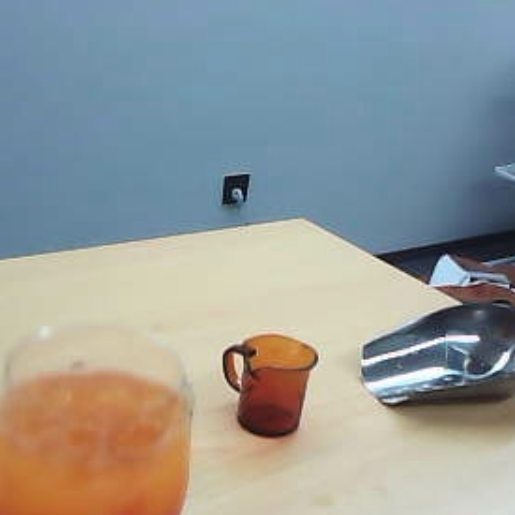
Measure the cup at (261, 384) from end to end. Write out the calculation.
True span ≈ 7.5 cm
Opposite edges: (249, 429), (276, 336)
Span in pixels = √((276 − 249)² + (429 − 336)²) = 97 px
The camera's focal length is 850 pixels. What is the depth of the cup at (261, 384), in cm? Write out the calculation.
Distance = focal length × true span / span in pixels = 850 × 7.5 / 97 = 65.7 cm
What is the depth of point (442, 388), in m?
0.71
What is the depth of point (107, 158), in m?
2.18
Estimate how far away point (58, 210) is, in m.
2.16
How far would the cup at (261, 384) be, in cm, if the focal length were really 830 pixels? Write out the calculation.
Distance = focal length × true span / span in pixels = 830 × 7.5 / 97 = 64.2 cm
